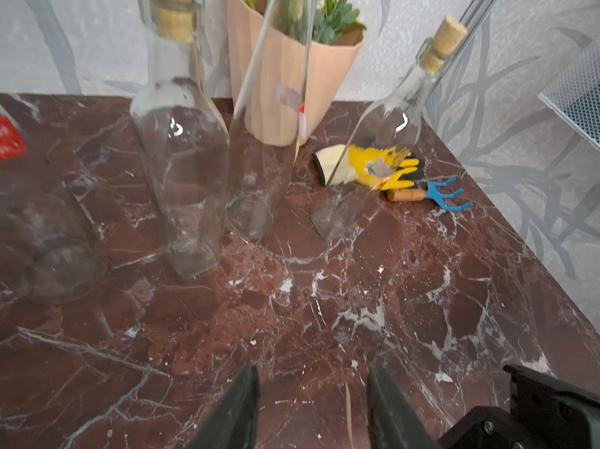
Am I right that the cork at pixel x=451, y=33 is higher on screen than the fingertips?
yes
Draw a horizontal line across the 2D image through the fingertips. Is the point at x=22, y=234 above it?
yes
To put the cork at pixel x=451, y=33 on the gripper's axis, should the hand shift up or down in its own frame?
up
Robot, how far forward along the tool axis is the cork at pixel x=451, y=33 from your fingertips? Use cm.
19.2 cm
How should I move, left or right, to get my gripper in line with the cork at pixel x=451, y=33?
right
